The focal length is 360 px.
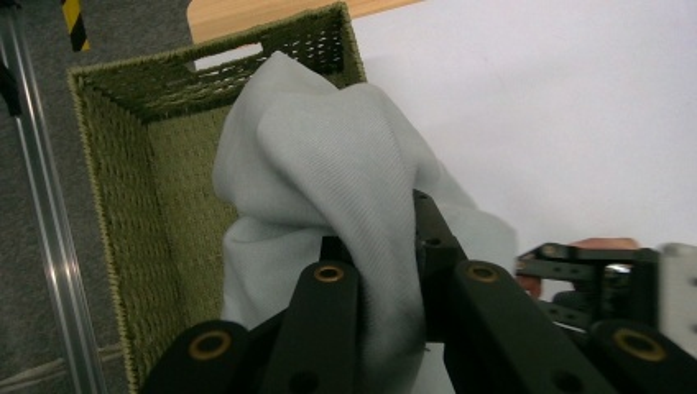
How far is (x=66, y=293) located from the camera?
3.487ft

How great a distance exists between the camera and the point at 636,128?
0.44 meters

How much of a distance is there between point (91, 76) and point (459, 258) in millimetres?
381

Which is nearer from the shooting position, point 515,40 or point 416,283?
point 416,283

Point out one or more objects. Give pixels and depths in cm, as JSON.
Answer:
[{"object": "white tabletop", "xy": [533, 107], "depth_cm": 44.3}, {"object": "basket", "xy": [124, 204], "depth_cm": 33.9}, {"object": "cloth", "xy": [329, 187], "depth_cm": 8.1}]

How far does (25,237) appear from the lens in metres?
1.08

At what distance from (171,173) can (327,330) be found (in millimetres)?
419

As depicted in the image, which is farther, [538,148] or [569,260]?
[538,148]

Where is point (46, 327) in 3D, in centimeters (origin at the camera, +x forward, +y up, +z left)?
(106.1, -39.1, 90.5)

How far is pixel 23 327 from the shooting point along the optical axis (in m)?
1.06

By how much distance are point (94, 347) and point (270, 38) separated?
1.15 meters

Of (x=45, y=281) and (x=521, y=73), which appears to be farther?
(x=45, y=281)

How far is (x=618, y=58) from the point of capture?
1.483 ft

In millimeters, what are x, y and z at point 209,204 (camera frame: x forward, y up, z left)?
(416, -8, 163)

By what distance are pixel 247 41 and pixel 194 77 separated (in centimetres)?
7.8

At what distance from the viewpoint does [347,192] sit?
0.264ft

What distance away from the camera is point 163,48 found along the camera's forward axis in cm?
111.1

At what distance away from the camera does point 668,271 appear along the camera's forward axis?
0.617 feet
